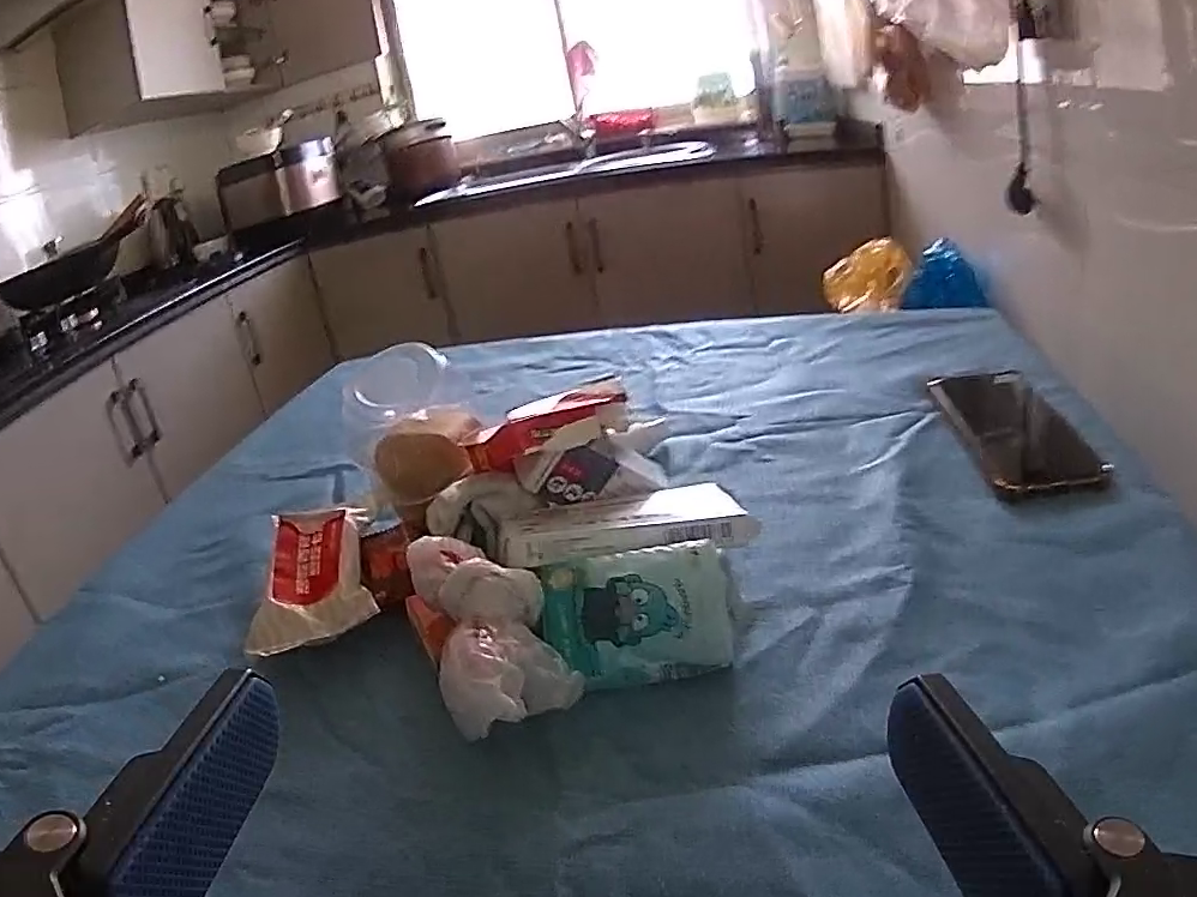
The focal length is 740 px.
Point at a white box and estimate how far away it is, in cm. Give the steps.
Location: (633, 522)
Edge pixels: (501, 537), (745, 511)
Size in the image = sqrt((745 - 501)^2 + (537 - 511)^2) = 245 px
True size: about 11.4 cm
Distance from the camera = focal length * true size / size in the image = 740 * 11.4 / 245 = 34.4 cm
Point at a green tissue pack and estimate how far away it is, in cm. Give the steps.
Location: (639, 612)
Edge pixels: (541, 629), (735, 605)
Size in the image = sqrt((735 - 541)^2 + (629 - 605)^2) = 195 px
True size: about 8.1 cm
Distance from the camera = focal length * true size / size in the image = 740 * 8.1 / 195 = 30.7 cm
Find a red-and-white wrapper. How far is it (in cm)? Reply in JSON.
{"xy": [310, 576], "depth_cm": 36.3}
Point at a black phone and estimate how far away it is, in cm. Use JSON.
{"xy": [1017, 432], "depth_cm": 41.1}
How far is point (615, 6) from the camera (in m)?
1.88
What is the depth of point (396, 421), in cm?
37.8
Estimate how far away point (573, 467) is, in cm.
36.5
